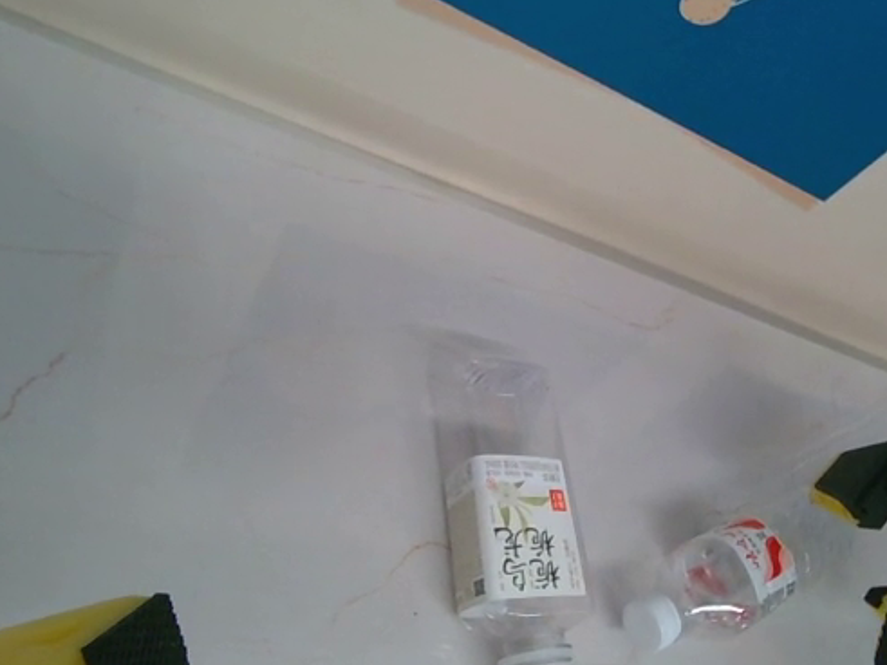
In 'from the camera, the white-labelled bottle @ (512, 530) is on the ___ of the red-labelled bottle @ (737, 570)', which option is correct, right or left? Left
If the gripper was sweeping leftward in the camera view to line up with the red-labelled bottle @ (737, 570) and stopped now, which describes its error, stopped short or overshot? Overshot
